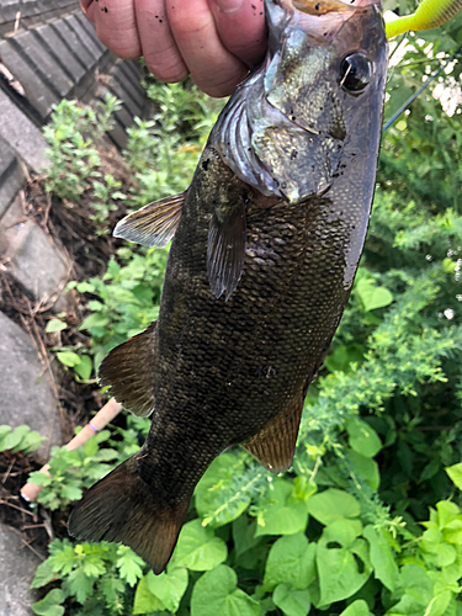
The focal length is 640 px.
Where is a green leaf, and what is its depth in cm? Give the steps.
Pixel: (341, 562)
Edges: (336, 600), (346, 520)
Span in the image = sqrt((346 - 336)**2 + (600 - 520)**2) = 81 px
True span ~ 8.8 cm
Distance from the camera = focal length * true span / span in the image = 640 * 8.8 / 81 = 69.5 cm
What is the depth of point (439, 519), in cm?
72.8
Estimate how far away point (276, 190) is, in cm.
49.5
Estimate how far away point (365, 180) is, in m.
0.498
